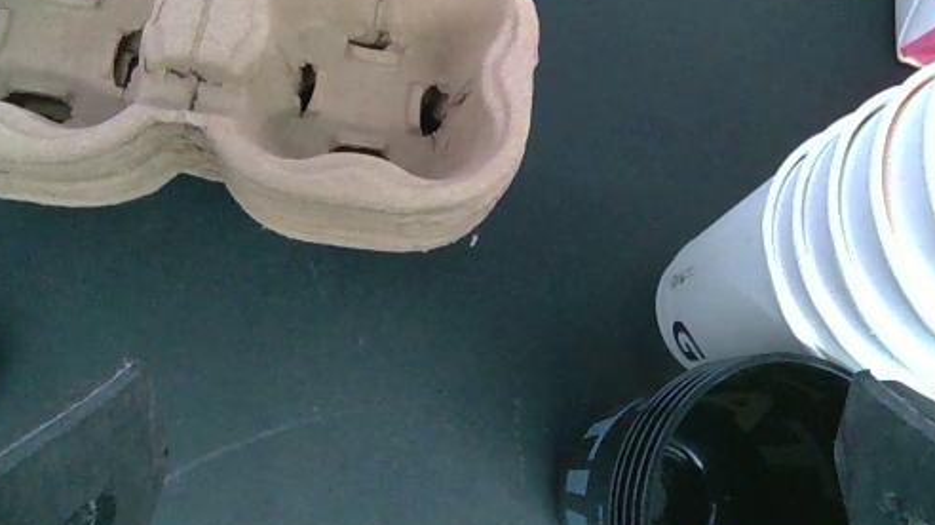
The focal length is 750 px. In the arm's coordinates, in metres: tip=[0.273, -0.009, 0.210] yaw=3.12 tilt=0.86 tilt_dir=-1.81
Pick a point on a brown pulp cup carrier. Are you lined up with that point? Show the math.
Brown pulp cup carrier: pixel (97, 44)
Where the gripper would land if lowered straight down: (376, 446)
Error right in the image ≈ -0.110 m
Error up in the image ≈ 0.130 m
Image right, in the arm's axes = (cos(yaw), sin(yaw)) = (cos(3.12), sin(3.12)) = (-1.000, 0.022)
Image up, in the arm's axes = (-sin(yaw), cos(yaw)) = (-0.022, -1.000)
Move = error right × image right + error up × image up = -0.110 × (-1.000, 0.022) + 0.130 × (-0.022, -1.000) = (0.107, -0.132) m
Target = tip + move = (0.273, -0.009) + (0.107, -0.132) = (0.380, -0.141) m
Distance to move = √(0.107² + (-0.132)²) = 0.170 m
Lined up (within 0.02 m)? 0.170 ≥ 0.02, so no
